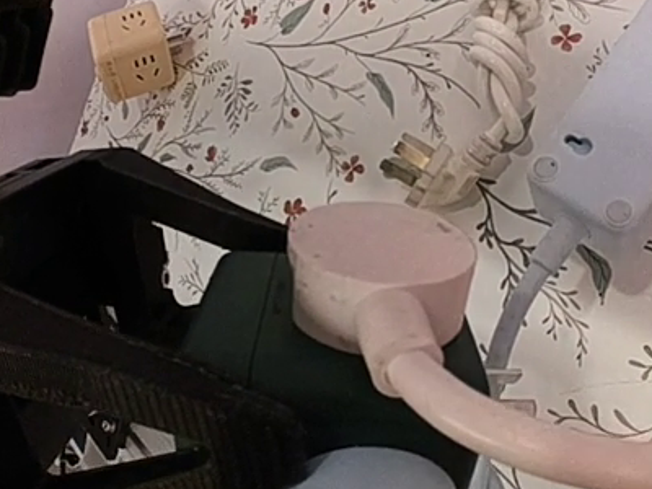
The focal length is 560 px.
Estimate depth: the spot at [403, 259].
9.5 centimeters.
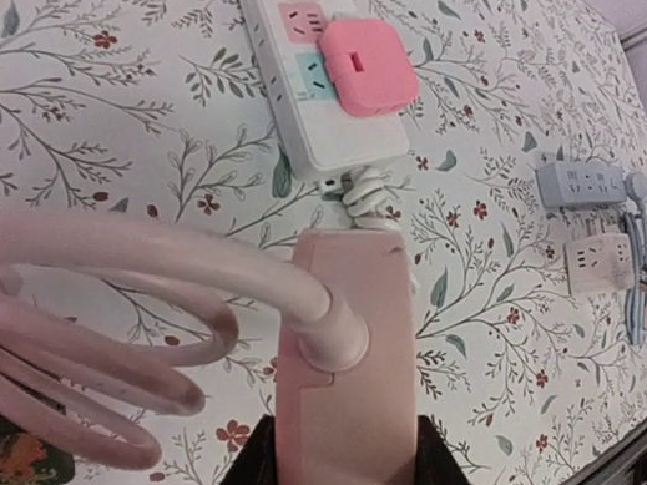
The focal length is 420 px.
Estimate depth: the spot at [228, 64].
25.9 centimeters.
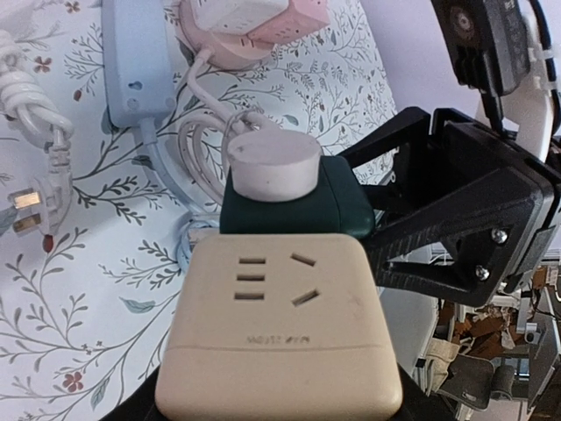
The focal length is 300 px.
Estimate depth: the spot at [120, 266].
18.5 centimeters.
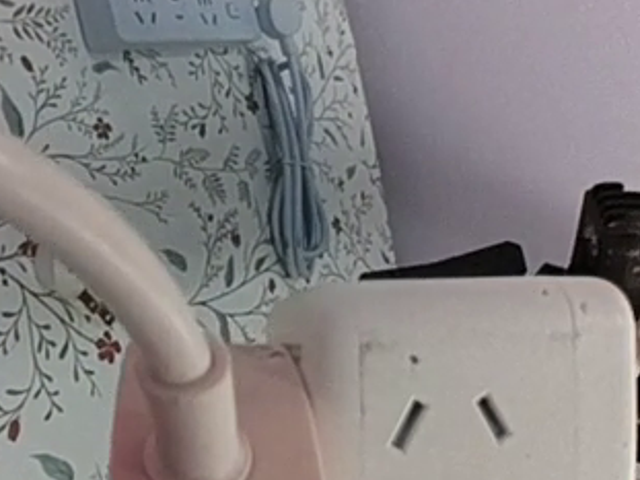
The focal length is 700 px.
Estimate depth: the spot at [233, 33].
47.6 centimeters.
